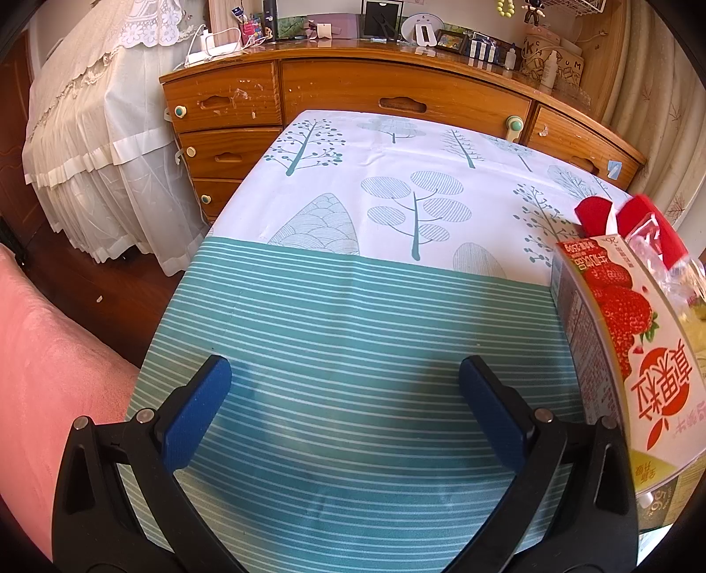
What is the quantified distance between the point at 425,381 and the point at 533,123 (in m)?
0.537

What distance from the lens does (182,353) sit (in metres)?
0.116

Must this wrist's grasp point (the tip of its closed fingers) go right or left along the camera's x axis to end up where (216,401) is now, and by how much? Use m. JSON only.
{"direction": "left", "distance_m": 0.053}

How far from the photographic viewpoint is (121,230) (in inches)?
34.45

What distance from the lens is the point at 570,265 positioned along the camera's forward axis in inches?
4.49

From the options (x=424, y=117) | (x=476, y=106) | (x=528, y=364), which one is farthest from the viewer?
(x=424, y=117)

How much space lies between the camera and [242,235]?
16.5cm

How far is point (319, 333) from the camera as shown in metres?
0.126

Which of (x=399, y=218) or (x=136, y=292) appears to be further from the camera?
(x=136, y=292)

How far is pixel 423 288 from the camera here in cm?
14.1

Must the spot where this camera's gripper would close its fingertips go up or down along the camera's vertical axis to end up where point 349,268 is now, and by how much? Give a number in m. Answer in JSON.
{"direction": "up", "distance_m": 0.041}

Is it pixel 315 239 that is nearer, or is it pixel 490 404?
pixel 490 404

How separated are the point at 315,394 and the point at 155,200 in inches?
35.10

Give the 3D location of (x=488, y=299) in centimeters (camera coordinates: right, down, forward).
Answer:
(8.1, 1.3, 13.8)

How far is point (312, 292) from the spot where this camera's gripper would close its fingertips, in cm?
3.5

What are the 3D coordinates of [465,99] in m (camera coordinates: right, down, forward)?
(0.220, -0.325, 0.382)

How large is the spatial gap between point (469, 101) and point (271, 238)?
461 millimetres

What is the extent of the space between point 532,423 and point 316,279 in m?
0.120

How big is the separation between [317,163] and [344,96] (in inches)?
13.42

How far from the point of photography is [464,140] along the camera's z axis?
26.5 centimetres

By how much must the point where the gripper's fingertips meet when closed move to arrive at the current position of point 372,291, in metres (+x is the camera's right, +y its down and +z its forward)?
(0.013, -0.029, 0.011)

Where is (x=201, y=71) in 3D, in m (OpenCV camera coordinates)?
(-0.324, -0.461, 0.412)

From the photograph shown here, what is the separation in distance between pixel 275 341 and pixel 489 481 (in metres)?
0.121

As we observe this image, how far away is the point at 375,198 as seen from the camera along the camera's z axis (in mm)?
189

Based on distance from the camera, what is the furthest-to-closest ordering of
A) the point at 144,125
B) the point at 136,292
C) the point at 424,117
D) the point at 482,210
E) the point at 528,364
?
the point at 136,292 → the point at 144,125 → the point at 424,117 → the point at 482,210 → the point at 528,364

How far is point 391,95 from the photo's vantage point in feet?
1.382
